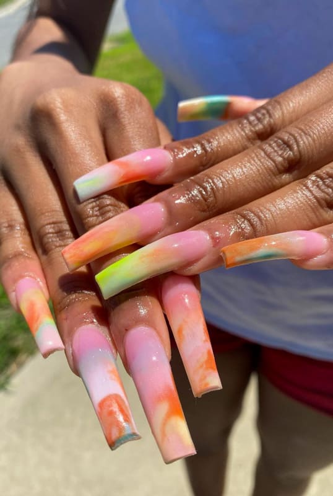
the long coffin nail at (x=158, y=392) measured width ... 11 millimetres
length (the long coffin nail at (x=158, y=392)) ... 40 millimetres
